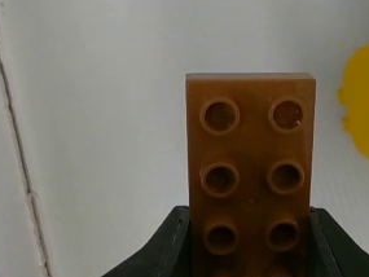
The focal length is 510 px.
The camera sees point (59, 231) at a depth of 15.2 inches.
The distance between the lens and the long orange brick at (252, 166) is 5.0 inches.
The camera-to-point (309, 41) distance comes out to 11.6 inches.
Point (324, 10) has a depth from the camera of 11.4 inches.
